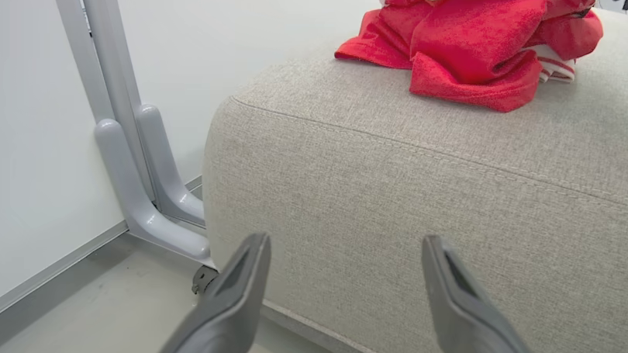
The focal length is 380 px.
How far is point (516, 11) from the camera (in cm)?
25.2
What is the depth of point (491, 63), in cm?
26.9
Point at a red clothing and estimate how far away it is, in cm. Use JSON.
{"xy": [467, 19], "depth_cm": 27.3}
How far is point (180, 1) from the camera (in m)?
0.543
